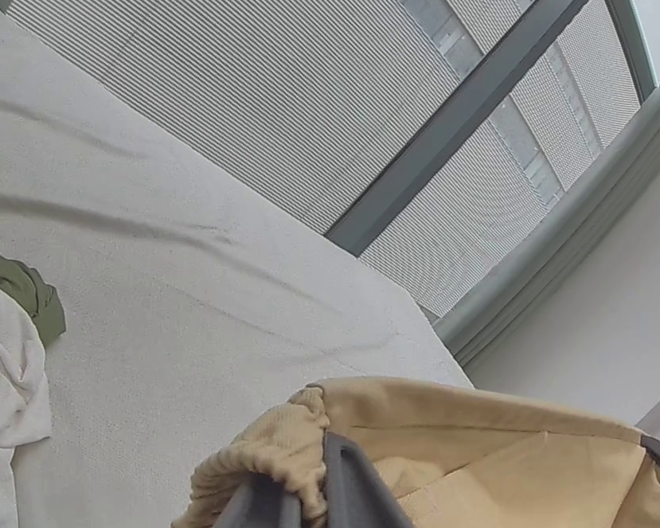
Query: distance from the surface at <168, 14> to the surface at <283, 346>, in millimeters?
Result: Straight-line distance, the surface at <168, 14> to the surface at <283, 346>: 950 mm.
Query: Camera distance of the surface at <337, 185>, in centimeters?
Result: The distance from the camera to the surface at <337, 185> is 151.1 cm.
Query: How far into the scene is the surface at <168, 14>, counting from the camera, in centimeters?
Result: In camera coordinates, the surface at <168, 14> has a depth of 96.0 cm.
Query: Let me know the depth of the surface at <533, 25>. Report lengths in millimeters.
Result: In camera coordinates, the surface at <533, 25> has a depth of 1315 mm.
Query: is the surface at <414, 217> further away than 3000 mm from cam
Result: No
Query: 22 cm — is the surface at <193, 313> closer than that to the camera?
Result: No
